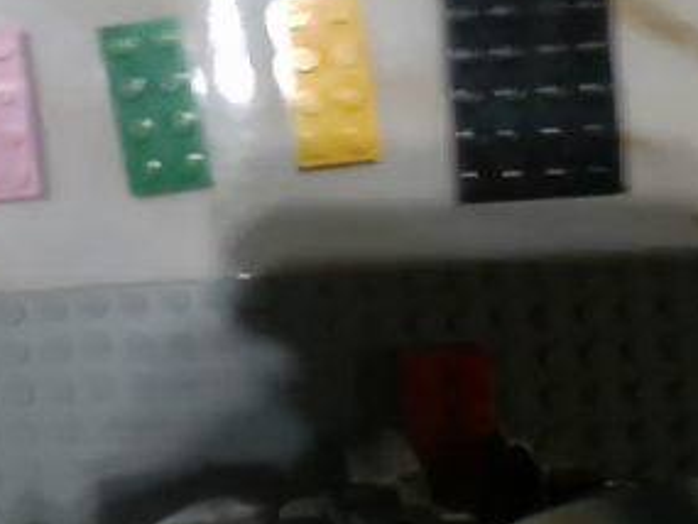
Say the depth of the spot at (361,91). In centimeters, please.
~21 centimeters
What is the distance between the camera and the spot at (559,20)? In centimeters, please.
~21 centimeters
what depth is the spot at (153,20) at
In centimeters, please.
~20 centimeters
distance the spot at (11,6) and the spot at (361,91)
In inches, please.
~3 inches
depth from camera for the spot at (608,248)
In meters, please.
~0.22 meters
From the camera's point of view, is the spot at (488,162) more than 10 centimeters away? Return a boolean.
true
